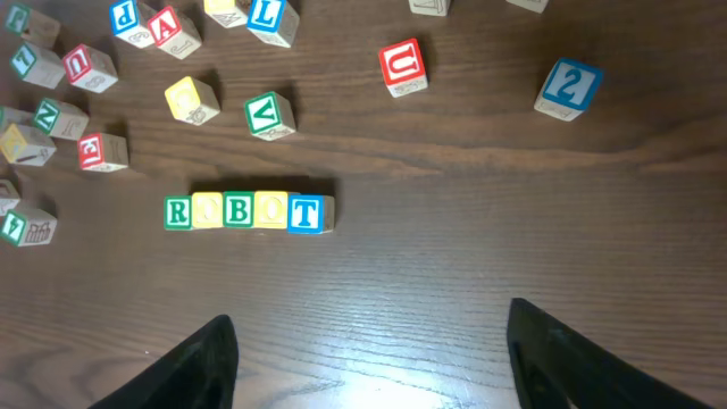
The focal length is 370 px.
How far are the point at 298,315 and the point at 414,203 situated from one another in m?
0.142

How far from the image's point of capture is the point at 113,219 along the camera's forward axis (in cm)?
38.0

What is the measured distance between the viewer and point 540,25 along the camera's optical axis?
280mm

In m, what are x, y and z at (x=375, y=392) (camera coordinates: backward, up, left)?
(-0.309, -0.160, -0.013)

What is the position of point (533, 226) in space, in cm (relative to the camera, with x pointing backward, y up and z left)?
(-27.9, -1.8, -13.2)

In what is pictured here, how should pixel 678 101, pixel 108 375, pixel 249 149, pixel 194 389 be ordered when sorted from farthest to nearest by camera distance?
pixel 108 375 → pixel 249 149 → pixel 678 101 → pixel 194 389

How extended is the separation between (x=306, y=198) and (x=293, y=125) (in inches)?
2.82

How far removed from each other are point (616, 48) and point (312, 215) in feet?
0.845

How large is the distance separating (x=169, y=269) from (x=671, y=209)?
42.5cm

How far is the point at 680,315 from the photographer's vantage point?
255mm

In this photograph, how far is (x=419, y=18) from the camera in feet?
0.994

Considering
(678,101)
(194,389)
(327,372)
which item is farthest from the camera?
(327,372)

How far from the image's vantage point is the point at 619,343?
264mm

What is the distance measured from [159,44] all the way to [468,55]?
27.3cm

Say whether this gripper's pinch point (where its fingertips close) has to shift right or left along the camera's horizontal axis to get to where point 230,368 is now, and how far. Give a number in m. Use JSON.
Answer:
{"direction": "left", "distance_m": 0.032}

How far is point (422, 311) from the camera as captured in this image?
0.983ft

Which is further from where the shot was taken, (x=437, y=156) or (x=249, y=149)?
(x=249, y=149)

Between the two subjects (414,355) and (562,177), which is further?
(414,355)

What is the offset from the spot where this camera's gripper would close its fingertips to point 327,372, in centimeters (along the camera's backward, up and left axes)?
(-22.5, -11.3, 2.8)

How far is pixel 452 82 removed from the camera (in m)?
0.296

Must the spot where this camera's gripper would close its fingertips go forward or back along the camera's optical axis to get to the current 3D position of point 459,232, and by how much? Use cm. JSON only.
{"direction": "forward", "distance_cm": 19.8}

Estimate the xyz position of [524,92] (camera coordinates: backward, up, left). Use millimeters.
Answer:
(-282, 85, -127)

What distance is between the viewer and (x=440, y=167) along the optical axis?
0.298 meters

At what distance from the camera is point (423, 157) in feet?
0.988

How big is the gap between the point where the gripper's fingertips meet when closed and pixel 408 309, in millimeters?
218

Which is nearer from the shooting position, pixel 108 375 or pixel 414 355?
pixel 414 355

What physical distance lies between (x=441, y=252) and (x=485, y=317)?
6.0cm
